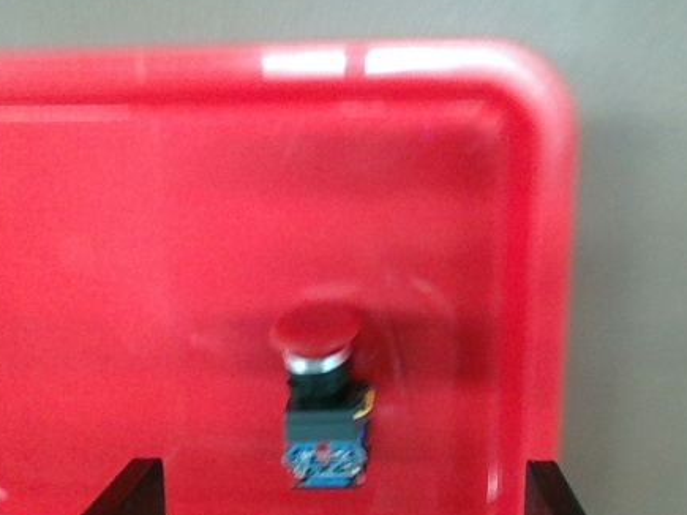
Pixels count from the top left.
How far is the red tray located at [35, 206] from where the picture was taken in centimeters? Tell me briefly.
Answer:
That's 29.9 cm.
How far is the point at [144, 229] from where the picture was taken in centimeters? Tell me briefly.
Answer:
That's 29.4 cm.
How far is the point at [250, 364] from where the picture was taken in centimeters? Tell me briefly.
Answer:
That's 30.9 cm.
How far is the point at [0, 122] from where the picture was taken in centimeters? Tell me briefly.
Answer:
That's 28.8 cm.
How far is the point at [172, 40] from where the picture was taken in centimeters? Tell me briefly.
Answer:
That's 26.5 cm.
